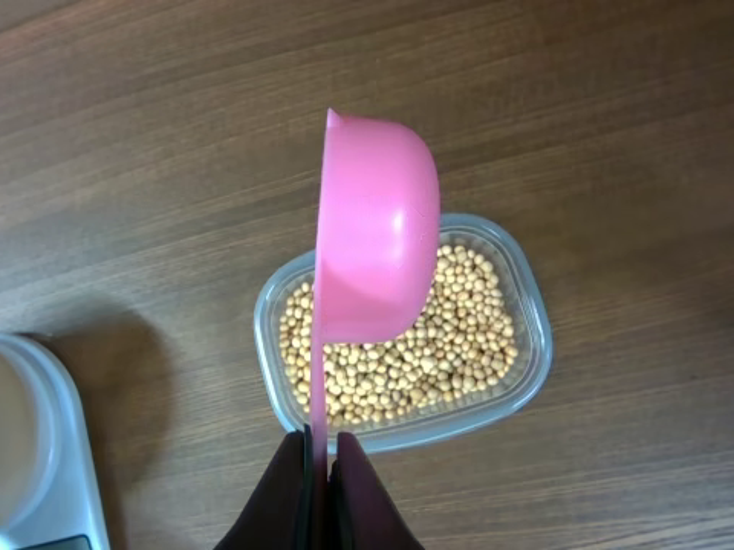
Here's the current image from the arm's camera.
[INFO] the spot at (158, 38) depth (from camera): 40 centimeters
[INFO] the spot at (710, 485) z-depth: 33 centimeters
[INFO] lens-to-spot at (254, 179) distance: 37 centimeters
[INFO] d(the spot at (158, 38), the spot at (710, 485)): 51 centimeters
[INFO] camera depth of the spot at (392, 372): 30 centimeters
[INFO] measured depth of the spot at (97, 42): 40 centimeters
